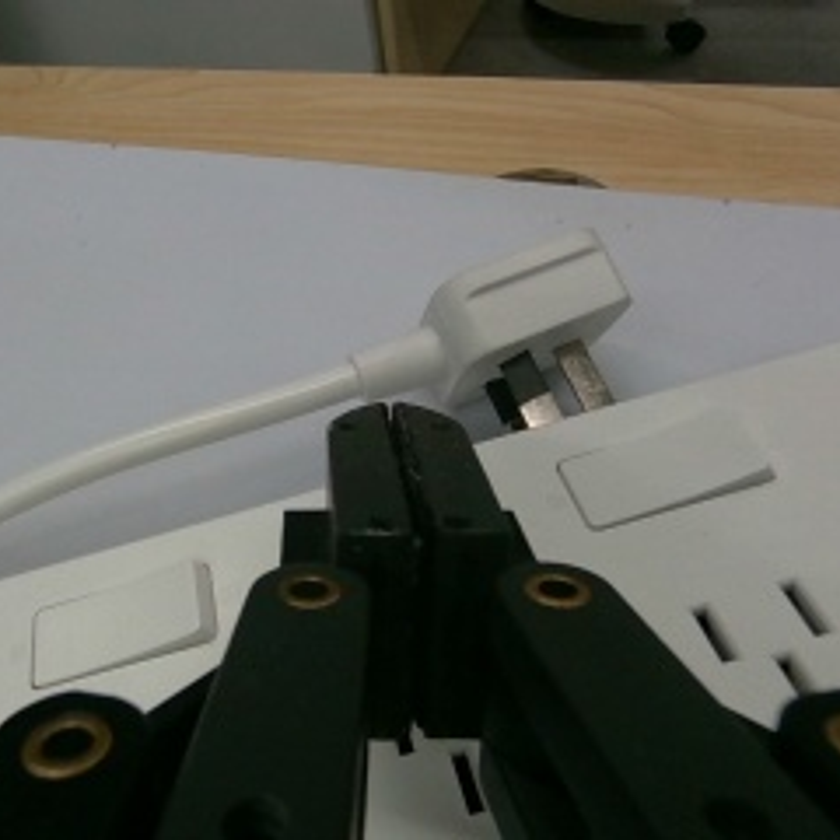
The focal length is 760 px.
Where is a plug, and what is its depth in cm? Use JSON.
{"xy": [540, 302], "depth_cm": 13.8}
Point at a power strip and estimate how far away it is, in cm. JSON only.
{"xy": [817, 519], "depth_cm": 10.9}
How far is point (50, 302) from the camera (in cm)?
22.2
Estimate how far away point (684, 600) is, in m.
0.105
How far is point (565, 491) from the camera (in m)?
0.119
